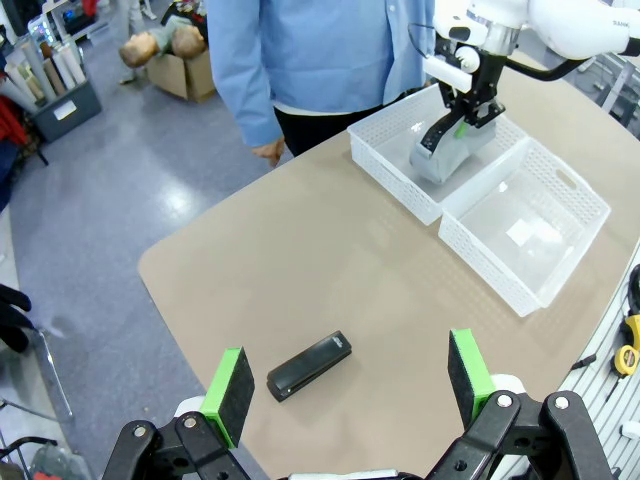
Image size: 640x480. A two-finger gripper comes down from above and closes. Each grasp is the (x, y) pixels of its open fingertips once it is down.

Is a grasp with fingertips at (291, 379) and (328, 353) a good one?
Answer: No

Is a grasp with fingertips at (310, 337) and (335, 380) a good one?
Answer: Yes

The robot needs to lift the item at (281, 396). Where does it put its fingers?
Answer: [[296, 348], [324, 384]]

